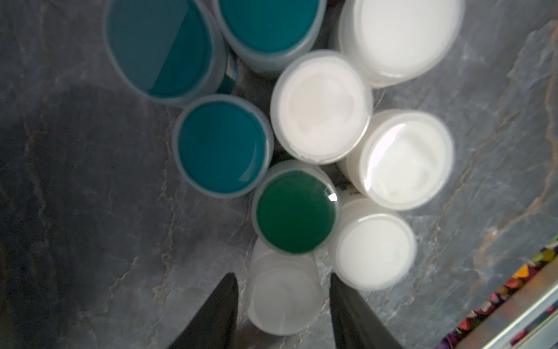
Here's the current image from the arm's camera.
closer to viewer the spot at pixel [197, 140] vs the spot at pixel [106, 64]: the spot at pixel [197, 140]
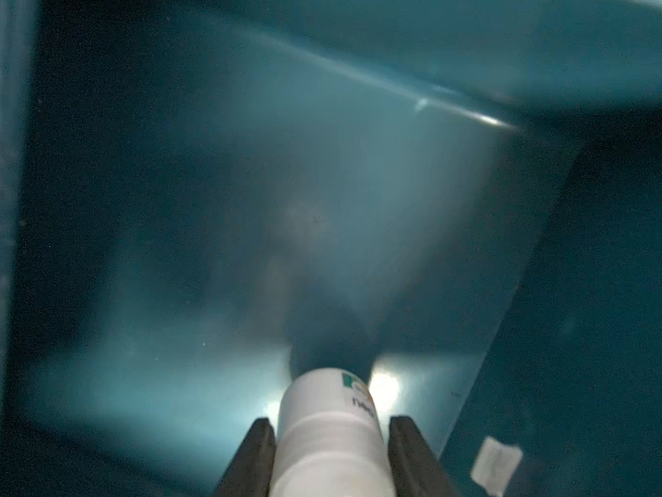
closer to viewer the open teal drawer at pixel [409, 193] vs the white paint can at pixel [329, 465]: the white paint can
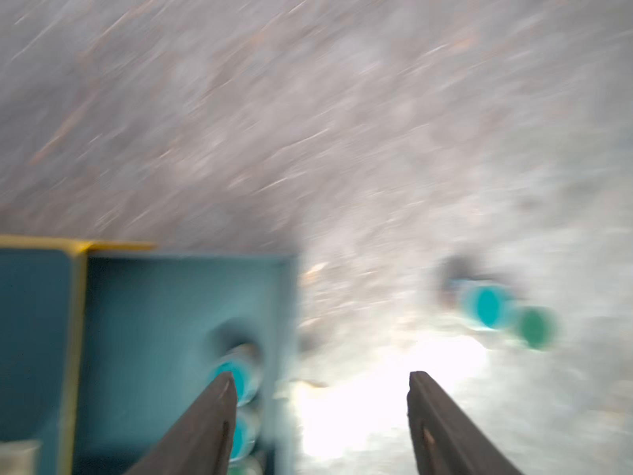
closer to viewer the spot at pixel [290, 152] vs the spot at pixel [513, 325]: the spot at pixel [513, 325]
